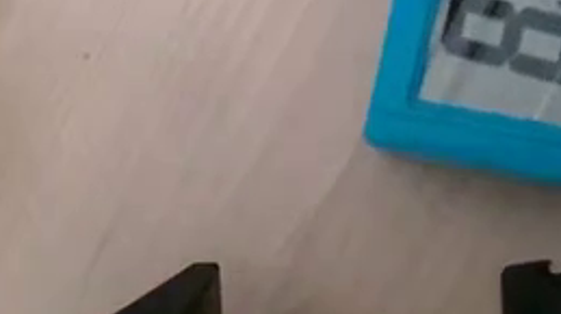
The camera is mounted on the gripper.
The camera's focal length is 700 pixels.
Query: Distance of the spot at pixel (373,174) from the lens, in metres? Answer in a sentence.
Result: Looking through the camera, the spot at pixel (373,174) is about 0.102 m away.
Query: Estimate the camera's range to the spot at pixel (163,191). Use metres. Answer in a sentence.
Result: The camera is separated from the spot at pixel (163,191) by 0.109 m.
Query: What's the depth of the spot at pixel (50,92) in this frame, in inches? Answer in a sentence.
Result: In this image, the depth of the spot at pixel (50,92) is roughly 4.5 in.
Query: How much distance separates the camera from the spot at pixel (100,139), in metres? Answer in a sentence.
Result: The spot at pixel (100,139) sits 0.112 m from the camera.
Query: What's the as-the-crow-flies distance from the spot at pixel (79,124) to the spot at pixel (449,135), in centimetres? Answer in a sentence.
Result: The estimated distance from the spot at pixel (449,135) to the spot at pixel (79,124) is 5.8 cm.
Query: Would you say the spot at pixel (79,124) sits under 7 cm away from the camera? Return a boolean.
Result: false
